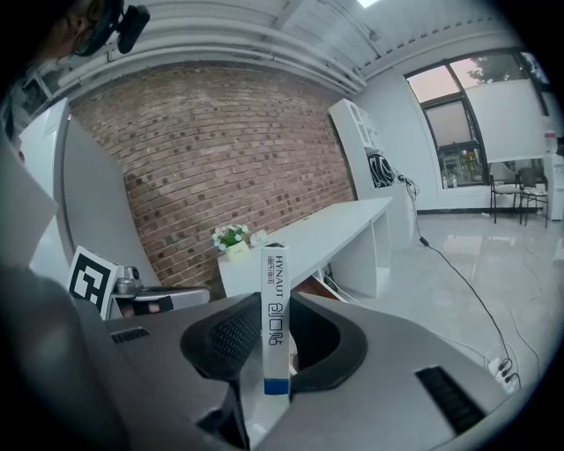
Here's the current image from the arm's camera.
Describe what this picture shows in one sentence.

A wide-angle view shows a gripper holding a slim white-and-blue box in a bright room with a brick wall, a white desk and a window.

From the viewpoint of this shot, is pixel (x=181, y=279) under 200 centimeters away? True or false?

True

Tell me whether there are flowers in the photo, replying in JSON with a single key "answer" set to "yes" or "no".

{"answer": "yes"}

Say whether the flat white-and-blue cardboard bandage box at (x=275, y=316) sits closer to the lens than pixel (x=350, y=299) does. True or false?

True

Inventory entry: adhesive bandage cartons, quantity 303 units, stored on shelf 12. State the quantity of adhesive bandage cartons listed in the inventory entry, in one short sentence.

The listed quantity is 303 units.

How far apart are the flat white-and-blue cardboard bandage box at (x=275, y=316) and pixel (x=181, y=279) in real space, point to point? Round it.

90 centimeters

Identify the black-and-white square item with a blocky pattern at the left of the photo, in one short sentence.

It is a printed fiducial marker.

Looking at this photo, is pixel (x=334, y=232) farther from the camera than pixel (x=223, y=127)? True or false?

False

